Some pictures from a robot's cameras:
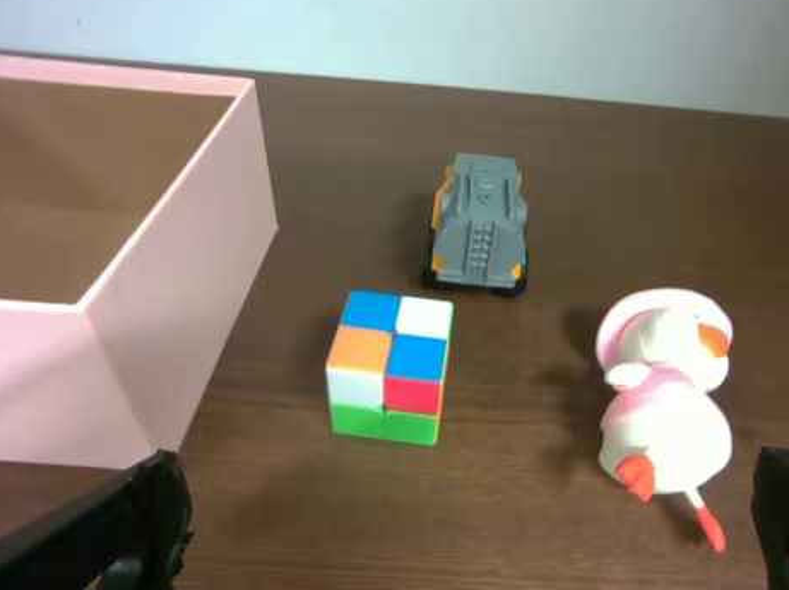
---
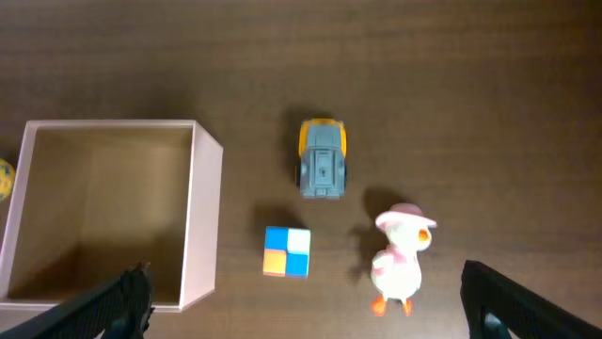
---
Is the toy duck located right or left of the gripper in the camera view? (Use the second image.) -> right
